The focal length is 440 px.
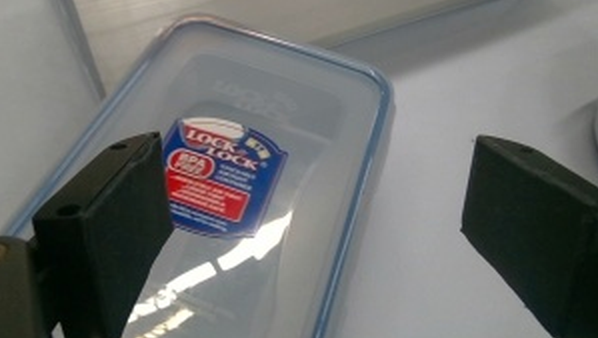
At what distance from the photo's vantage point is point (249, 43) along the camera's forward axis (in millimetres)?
224

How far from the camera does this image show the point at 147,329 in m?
0.141

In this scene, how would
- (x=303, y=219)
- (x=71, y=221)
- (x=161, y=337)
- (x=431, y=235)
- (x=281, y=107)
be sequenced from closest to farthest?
(x=71, y=221) < (x=161, y=337) < (x=303, y=219) < (x=281, y=107) < (x=431, y=235)

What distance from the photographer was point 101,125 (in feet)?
0.599

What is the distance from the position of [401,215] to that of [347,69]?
0.093 m

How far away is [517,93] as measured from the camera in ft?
1.088

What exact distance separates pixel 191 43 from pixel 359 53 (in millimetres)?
152

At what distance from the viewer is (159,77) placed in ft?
0.661

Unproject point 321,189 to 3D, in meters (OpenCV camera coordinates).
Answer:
(0.009, 0.008, 0.178)

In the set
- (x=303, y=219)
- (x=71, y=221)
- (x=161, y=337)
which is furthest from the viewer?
(x=303, y=219)

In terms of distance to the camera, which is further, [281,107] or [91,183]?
[281,107]

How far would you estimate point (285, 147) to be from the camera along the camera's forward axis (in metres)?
0.187

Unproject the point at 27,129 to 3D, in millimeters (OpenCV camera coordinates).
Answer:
(-163, -24, 255)

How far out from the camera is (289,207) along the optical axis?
0.172 meters

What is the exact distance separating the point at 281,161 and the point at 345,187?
2.9 centimetres

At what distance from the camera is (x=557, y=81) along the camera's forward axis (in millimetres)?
346

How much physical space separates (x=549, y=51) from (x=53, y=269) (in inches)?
15.82

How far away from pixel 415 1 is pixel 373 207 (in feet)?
0.626

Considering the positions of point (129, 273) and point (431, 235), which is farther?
point (431, 235)

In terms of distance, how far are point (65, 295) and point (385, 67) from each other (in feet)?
0.954

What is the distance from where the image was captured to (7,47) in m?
0.289

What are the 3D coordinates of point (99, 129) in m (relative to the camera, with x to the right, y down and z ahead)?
(-0.085, -0.017, 0.181)
